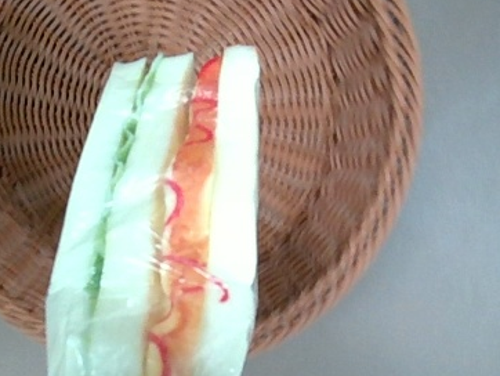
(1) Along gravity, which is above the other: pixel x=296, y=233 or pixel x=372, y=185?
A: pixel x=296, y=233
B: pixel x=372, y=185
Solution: B
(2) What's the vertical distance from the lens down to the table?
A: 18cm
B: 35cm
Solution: B
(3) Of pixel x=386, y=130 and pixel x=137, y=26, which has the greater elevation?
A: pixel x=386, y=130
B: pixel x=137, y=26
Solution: A
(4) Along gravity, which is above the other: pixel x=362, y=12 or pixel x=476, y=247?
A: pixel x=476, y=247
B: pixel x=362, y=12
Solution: B
